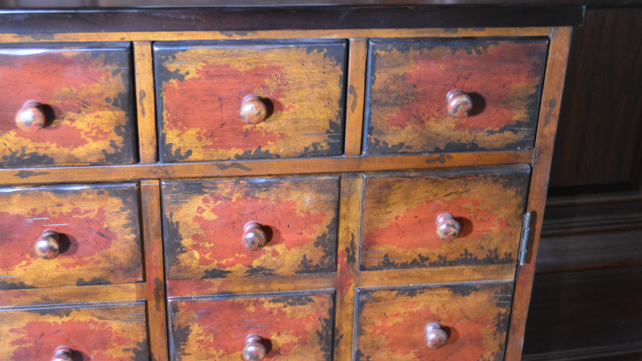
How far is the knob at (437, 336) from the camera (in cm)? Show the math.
Endpoints: (435, 322), (435, 348)
True size ≈ 3.3 cm
Apparent size = 348 - 322 = 26 px
Focal length ≈ 920 px
Distance = focal length * true size / apparent size = 920 * 3.3 / 26 = 116.8 cm
